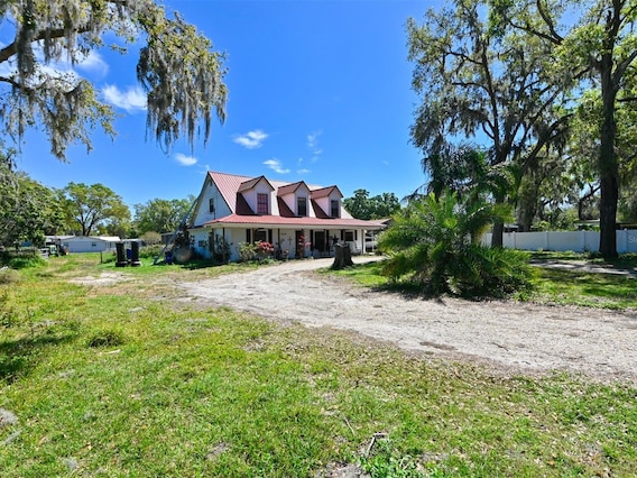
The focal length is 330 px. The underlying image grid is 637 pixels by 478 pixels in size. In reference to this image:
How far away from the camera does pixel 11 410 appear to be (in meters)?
2.92

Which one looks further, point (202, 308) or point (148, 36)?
point (202, 308)

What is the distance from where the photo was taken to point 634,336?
15.8 ft

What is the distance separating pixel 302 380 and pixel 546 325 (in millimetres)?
4346

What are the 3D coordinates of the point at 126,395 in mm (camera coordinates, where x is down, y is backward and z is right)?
(1518, -3140, -1868)

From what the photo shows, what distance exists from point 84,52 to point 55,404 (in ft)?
19.3

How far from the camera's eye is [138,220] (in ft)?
177

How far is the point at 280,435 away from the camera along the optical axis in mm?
2492

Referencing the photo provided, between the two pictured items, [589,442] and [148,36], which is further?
[148,36]

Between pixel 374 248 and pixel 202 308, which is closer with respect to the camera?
pixel 202 308

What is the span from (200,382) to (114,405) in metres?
0.76

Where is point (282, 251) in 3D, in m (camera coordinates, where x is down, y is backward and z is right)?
(0.80, -20.22, -2.28)

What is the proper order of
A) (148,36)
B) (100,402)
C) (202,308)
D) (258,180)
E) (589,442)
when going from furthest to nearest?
1. (258,180)
2. (202,308)
3. (148,36)
4. (100,402)
5. (589,442)

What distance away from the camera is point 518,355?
4.17m

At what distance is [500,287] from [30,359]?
8.98 m

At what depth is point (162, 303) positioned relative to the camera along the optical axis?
7611 millimetres

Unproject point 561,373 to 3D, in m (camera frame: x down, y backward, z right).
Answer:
(1.44, -3.61, 2.60)

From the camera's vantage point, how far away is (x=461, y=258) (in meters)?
8.40

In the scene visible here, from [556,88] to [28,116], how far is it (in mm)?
20571

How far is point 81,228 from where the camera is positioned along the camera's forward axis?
4975 centimetres

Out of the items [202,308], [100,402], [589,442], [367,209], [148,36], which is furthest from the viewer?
[367,209]

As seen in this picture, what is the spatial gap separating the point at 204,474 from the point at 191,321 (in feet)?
13.3

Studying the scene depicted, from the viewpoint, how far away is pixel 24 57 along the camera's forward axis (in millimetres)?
5030
